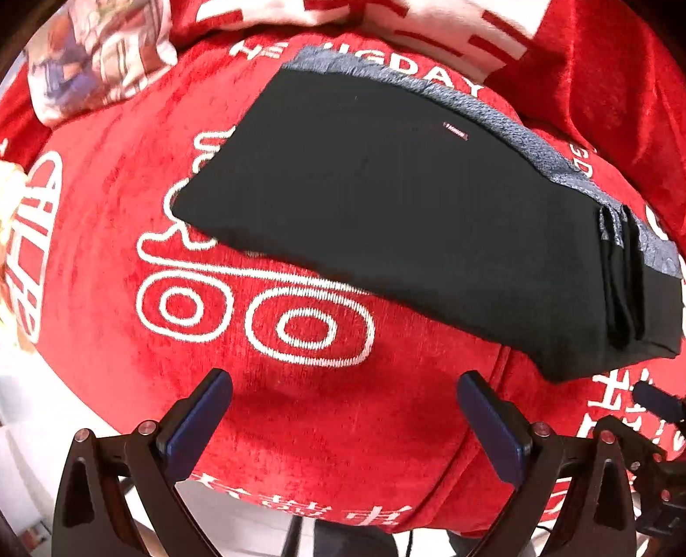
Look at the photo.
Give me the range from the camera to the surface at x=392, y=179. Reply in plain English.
Relative to the camera, the surface at x=392, y=179 sits at a depth of 0.158 m.

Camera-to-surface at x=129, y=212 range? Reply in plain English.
The camera's distance to the surface at x=129, y=212 comes out to 0.158 m.

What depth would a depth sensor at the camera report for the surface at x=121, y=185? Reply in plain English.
The z-distance from the camera to the surface at x=121, y=185 is 0.161 m.

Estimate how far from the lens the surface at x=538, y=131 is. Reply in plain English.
The range from the camera to the surface at x=538, y=131 is 0.232 m.

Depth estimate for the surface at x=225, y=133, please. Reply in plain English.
In camera coordinates, the surface at x=225, y=133 has a depth of 0.173 m.

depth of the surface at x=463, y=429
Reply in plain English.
The surface at x=463, y=429 appears at a camera distance of 0.164 m.

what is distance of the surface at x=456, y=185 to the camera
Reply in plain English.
Along the camera's viewing axis, the surface at x=456, y=185 is 0.164 m out.

